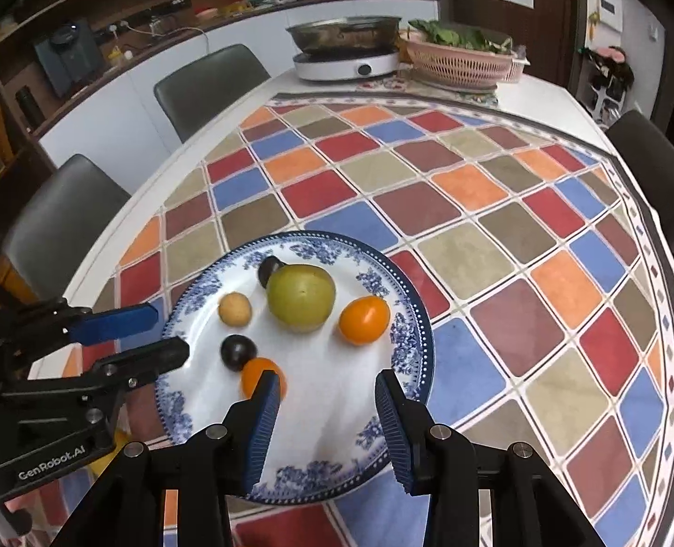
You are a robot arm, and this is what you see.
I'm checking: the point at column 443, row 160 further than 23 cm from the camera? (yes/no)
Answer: Yes
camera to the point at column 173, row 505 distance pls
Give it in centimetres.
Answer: 13.9 cm
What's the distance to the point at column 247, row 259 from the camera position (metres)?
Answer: 0.251 m
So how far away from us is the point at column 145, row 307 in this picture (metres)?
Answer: 0.142 m
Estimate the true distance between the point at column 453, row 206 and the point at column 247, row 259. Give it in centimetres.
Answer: 20.7 cm
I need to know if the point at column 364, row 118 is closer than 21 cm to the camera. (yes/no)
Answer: No
